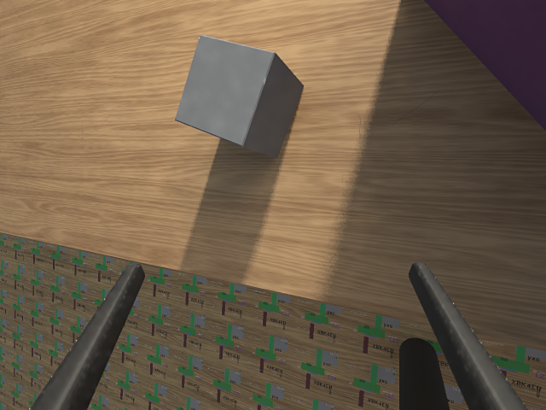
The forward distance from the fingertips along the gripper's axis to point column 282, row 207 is 9cm.
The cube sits 10cm from the gripper's fingertips.
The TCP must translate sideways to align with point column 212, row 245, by 5cm left.
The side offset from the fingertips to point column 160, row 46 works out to 9cm left.
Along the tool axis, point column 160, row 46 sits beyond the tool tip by 20cm.
